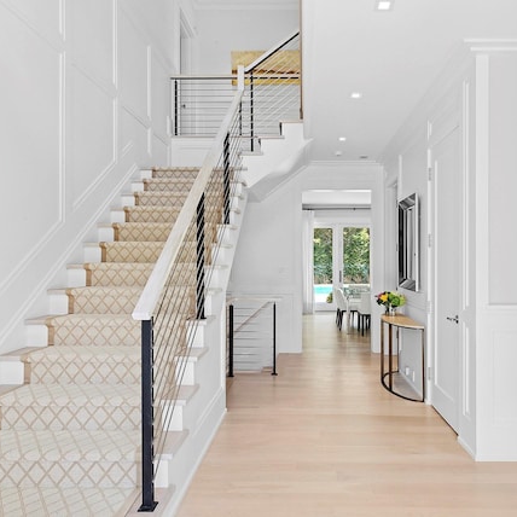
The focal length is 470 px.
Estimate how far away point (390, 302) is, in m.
5.113
